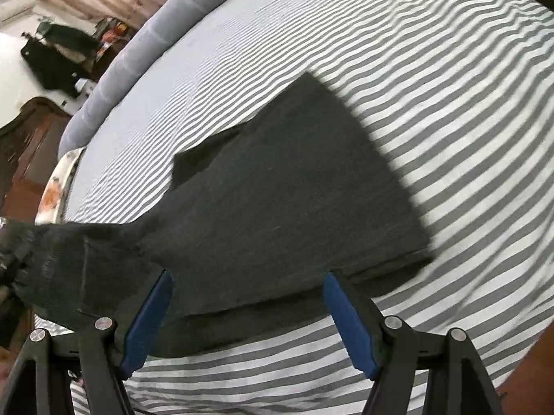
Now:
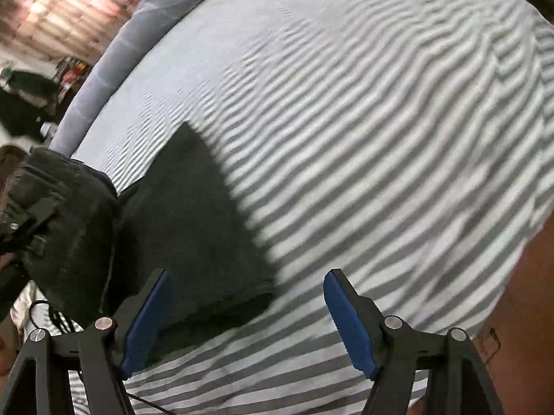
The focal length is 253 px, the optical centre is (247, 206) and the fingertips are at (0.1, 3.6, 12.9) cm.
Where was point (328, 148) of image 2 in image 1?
[470, 126]
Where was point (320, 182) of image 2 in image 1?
[468, 156]
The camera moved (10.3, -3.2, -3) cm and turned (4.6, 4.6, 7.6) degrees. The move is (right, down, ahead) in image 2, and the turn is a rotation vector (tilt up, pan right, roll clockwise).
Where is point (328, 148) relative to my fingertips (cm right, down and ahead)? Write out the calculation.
Same point in image 1: (470, 126)
Lens distortion: too large to triangulate
Depth ≈ 19.1 cm
Right of the camera ≈ 6.5 cm
Down from the camera ≈ -4.7 cm
Offset = (right, down, depth) - fingertips = (6.5, -4.7, 19.1) - (0.1, 3.6, 12.9) = (6.4, -8.3, 6.2) cm
Between the fingers? no
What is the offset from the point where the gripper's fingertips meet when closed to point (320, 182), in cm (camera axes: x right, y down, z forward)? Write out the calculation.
Same point in image 1: (468, 156)
Lens distortion: too large to triangulate
Depth ≈ 18.5 cm
Right of the camera ≈ 5.6 cm
Down from the camera ≈ -1.8 cm
Offset = (right, down, depth) - fingertips = (5.6, -1.8, 18.5) - (0.1, 3.6, 12.9) = (5.5, -5.4, 5.6) cm
Between the fingers? no
